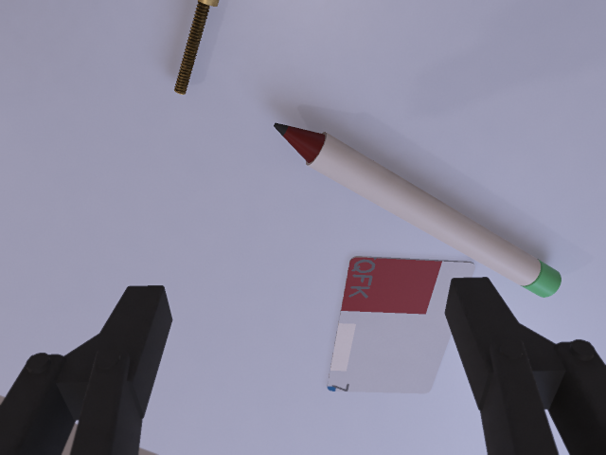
**Question:** How much farther than the bolt seen at (193, 45) is the marker seen at (420, 209) from the camera?
A: 4.9 cm B: 2.7 cm
**Answer:** B: 2.7 cm

**Question:** What's the as-the-crow-flies distance from the marker seen at (420, 209) to the card seen at (393, 324)?
A: 26.4 cm B: 7.0 cm C: 13.6 cm D: 3.6 cm
**Answer:** B: 7.0 cm

**Question:** Which is nearer in depth, the card seen at (393, 324) or pixel (280, 74)?
A: pixel (280, 74) B: the card seen at (393, 324)
**Answer:** A: pixel (280, 74)

**Question:** what is distance of pixel (455, 195) to the camera
A: 147.0 cm B: 18.6 cm C: 73.8 cm D: 37.1 cm
**Answer:** B: 18.6 cm

**Question:** At what distance from the camera does pixel (401, 385) appear?
A: 24.7 cm B: 38.2 cm
**Answer:** A: 24.7 cm

**Question:** Any idea how far the bolt seen at (193, 45) is from pixel (401, 385)?
A: 12.9 cm B: 18.8 cm
**Answer:** B: 18.8 cm

**Question:** Give the depth of pixel (525, 132) relative to the camera.
A: 11.7 cm B: 17.3 cm C: 25.4 cm
**Answer:** B: 17.3 cm

